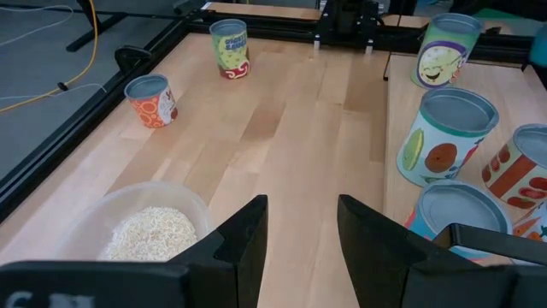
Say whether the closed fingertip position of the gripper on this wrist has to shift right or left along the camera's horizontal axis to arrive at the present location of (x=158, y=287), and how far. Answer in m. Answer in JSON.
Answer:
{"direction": "left", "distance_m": 0.026}

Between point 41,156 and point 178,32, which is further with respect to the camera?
point 178,32

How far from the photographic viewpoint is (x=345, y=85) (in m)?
0.496

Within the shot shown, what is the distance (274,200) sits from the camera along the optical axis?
0.347 meters

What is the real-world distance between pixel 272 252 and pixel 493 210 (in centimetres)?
20.7

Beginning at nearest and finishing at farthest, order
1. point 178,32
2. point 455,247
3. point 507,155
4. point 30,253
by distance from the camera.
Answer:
point 455,247 → point 507,155 → point 30,253 → point 178,32

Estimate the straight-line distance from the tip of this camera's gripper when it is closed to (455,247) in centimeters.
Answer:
8.3

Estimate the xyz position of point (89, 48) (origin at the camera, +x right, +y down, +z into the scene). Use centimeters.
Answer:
(-159.9, -92.6, 234.5)

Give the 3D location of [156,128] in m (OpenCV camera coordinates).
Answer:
(-0.191, -0.044, 0.441)

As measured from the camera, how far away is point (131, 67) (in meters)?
0.546

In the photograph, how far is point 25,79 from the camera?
6.763 feet

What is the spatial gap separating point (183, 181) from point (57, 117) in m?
1.909

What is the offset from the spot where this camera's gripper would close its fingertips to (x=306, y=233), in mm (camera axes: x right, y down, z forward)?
(25, 70, 207)

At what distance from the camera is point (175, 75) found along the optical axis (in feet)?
1.761

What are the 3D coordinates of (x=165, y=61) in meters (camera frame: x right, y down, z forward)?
(-0.230, -0.198, 0.572)

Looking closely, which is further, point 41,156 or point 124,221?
point 41,156

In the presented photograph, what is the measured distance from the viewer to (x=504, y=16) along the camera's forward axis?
0.658 metres

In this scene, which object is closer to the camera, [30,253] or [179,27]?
[30,253]

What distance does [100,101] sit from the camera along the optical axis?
1.509ft

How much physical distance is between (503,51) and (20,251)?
31.65 inches

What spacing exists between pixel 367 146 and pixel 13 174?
48.1 centimetres

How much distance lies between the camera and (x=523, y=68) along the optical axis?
1.647 ft

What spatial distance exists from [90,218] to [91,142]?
180mm

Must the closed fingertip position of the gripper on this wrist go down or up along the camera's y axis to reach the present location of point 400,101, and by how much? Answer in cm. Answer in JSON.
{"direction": "up", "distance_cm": 9.8}

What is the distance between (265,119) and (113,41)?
8.493ft

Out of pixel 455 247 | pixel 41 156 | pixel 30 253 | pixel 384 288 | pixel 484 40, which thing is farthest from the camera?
pixel 484 40

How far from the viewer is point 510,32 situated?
1.940ft
